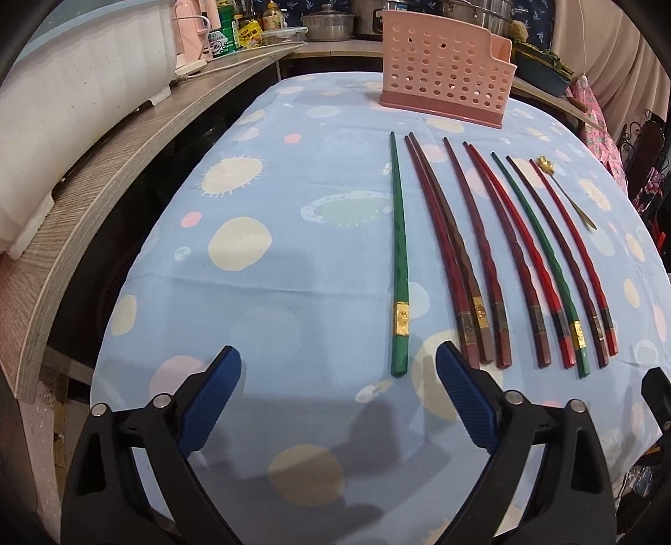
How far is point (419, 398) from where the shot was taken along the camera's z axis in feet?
0.367

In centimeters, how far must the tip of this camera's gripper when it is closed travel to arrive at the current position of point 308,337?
1.5

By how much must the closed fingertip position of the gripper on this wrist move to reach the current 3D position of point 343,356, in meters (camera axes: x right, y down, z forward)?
(0.004, 0.008, -0.004)

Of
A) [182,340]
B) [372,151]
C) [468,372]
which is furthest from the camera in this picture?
[372,151]

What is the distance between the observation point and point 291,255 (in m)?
0.163

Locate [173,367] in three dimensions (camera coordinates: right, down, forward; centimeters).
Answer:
(-9.6, 5.6, 12.2)

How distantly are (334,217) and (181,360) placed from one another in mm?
138

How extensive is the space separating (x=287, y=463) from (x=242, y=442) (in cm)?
2.5

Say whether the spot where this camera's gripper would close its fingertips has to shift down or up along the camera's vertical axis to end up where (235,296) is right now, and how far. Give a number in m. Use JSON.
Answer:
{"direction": "up", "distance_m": 0.020}

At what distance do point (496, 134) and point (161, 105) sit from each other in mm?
454

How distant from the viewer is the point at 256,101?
0.339m

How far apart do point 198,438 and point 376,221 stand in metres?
0.161

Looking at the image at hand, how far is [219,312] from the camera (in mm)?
142

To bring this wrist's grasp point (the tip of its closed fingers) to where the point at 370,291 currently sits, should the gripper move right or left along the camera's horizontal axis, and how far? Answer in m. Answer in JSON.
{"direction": "right", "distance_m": 0.019}

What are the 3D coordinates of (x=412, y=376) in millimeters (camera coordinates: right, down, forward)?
(39, 53, 119)

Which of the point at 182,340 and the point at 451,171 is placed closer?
the point at 182,340

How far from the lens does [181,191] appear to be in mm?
213

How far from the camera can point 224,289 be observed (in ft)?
0.494

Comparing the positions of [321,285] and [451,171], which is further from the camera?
[451,171]

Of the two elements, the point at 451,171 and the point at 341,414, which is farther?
the point at 451,171

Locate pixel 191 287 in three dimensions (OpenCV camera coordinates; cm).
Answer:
(-9.6, 1.1, 15.2)

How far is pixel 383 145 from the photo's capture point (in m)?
0.233

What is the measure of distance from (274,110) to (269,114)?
0.056 feet

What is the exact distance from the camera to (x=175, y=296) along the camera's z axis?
0.148 m

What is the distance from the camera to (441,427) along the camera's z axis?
102 millimetres

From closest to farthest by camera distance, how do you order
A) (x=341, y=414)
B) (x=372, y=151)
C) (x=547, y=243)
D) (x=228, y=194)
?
(x=341, y=414)
(x=547, y=243)
(x=228, y=194)
(x=372, y=151)

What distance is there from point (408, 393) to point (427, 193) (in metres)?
0.147
